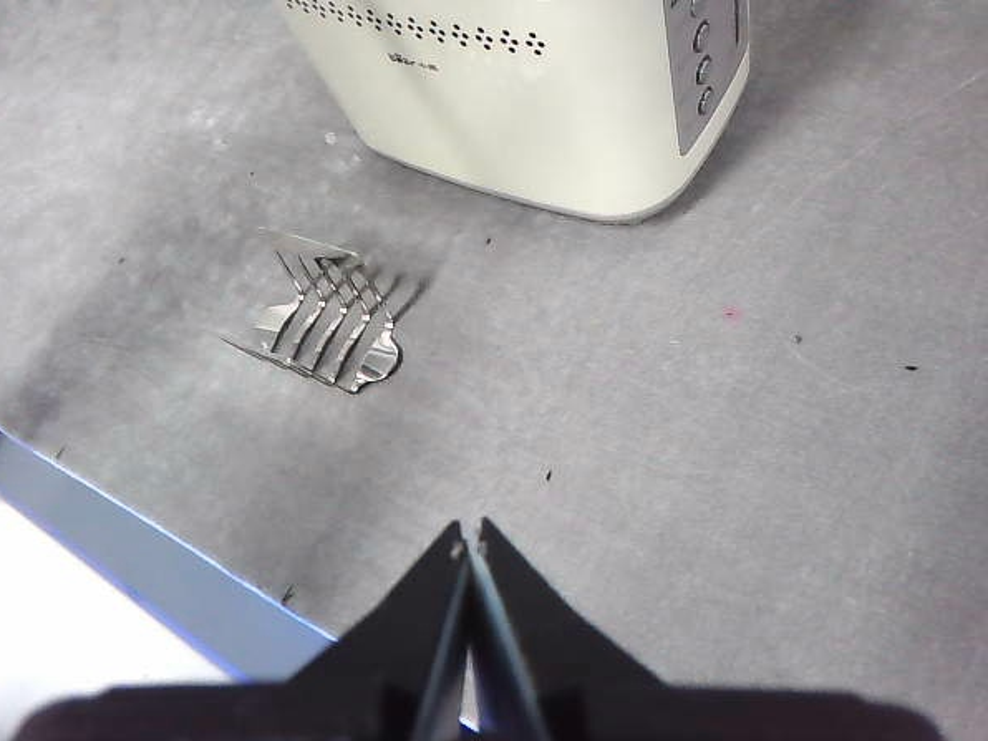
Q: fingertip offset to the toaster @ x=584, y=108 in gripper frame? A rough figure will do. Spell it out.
Right: five centimetres / up: seven centimetres / forward: twenty-eight centimetres.

